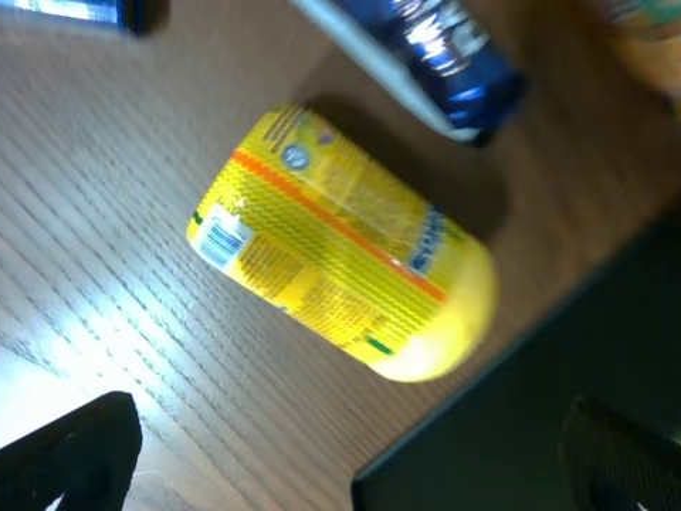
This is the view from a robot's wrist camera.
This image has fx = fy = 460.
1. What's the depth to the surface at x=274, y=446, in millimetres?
Approximately 209mm
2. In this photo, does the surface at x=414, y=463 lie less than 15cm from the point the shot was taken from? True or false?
False
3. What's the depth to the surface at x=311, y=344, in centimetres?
Approximately 19.9cm
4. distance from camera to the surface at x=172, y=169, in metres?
Approximately 0.177m
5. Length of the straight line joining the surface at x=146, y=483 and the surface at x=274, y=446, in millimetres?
Approximately 60mm
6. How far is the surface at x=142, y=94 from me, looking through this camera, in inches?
Approximately 6.7in
